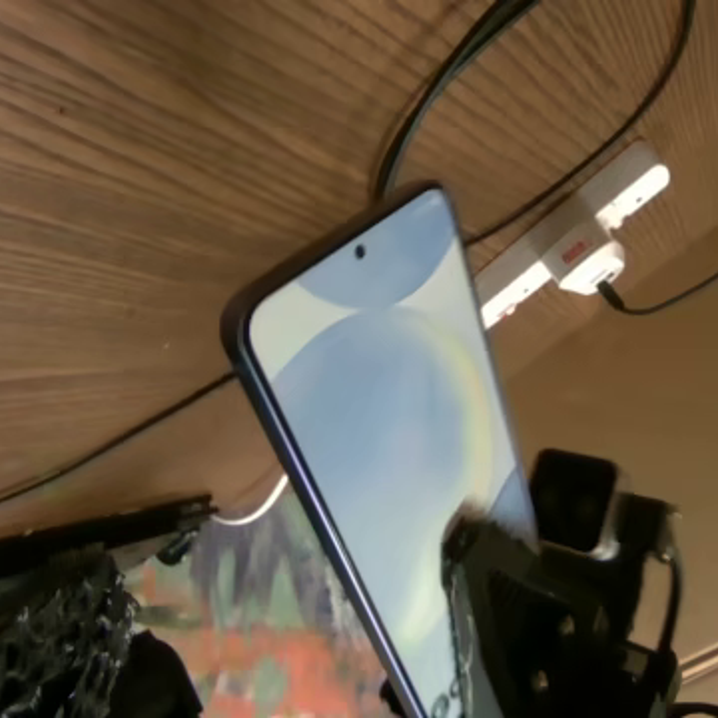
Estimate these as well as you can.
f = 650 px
How far left/right, up/down and in/out from the fingertips is the phone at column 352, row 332?
1: right 0.021 meters; up 0.010 meters; forward 0.070 meters
2: left 0.021 meters; up 0.010 meters; forward 0.070 meters
2

